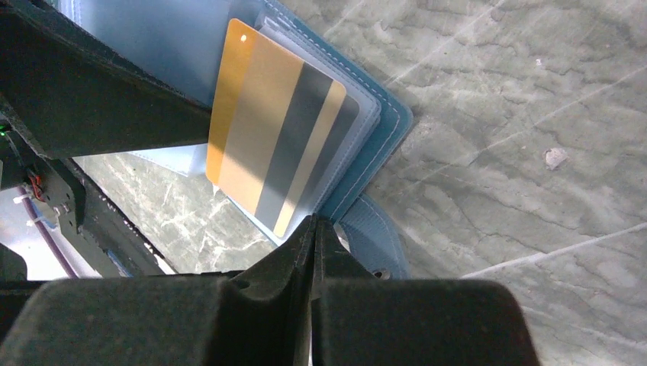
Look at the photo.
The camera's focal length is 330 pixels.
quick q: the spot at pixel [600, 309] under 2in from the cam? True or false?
false

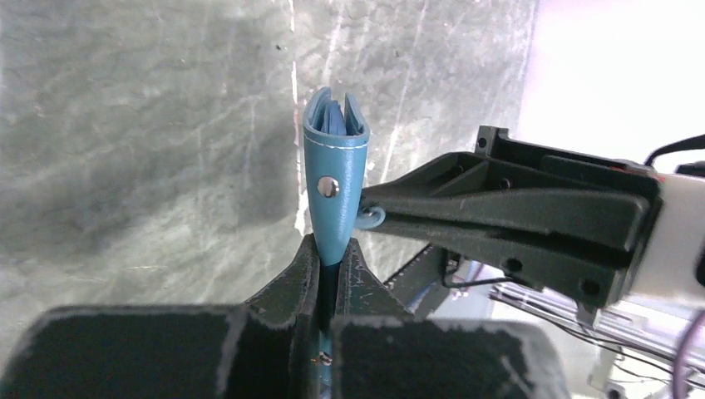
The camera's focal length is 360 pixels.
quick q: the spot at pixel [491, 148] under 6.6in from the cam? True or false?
false

